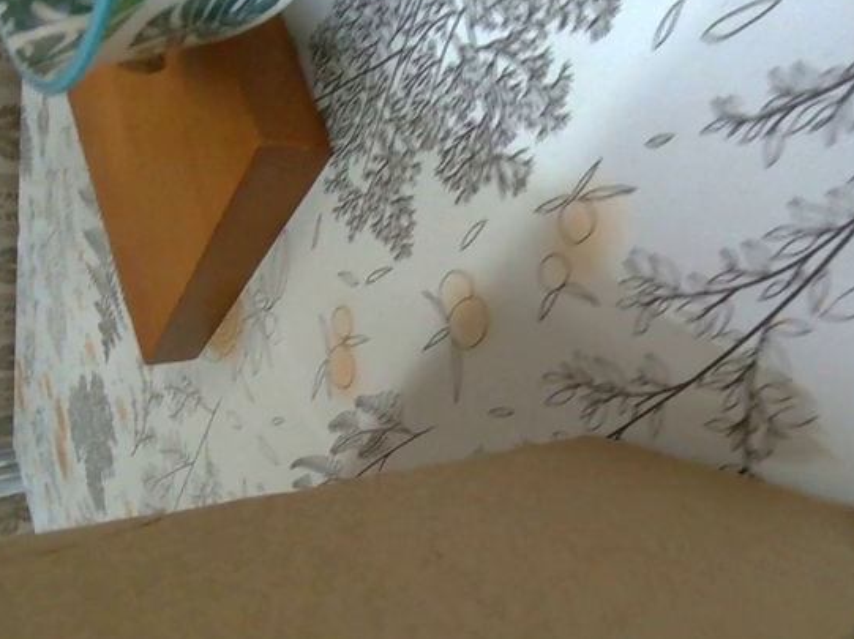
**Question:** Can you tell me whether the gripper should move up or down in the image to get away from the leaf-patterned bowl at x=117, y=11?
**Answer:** Down.

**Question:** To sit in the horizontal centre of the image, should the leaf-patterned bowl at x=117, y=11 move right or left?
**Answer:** Right.

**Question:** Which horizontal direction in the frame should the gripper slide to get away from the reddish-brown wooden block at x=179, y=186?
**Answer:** Right.

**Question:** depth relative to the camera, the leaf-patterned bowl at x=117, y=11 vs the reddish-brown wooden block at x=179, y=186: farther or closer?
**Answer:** Closer.

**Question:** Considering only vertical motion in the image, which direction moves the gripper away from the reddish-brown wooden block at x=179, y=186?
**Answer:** Down.

